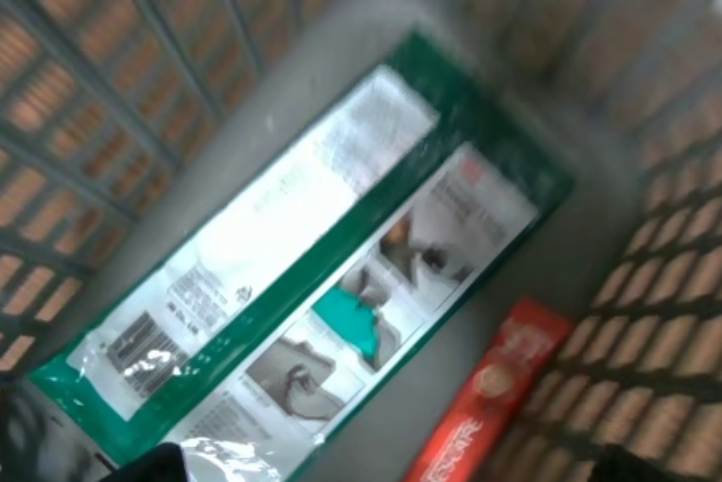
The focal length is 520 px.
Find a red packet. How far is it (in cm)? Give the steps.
Location: (535, 329)
Opposite edges: (445, 415), (492, 445)
Size in the image = √((492 − 445)² + (445 − 415)²) = 56 px
Actual size ≈ 2.9 cm
Distance from the camera = focal length × actual size / size in the image = 520 × 2.9 / 56 = 26.9 cm
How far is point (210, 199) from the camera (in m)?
0.286
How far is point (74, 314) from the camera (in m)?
0.273
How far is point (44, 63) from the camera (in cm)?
17.8
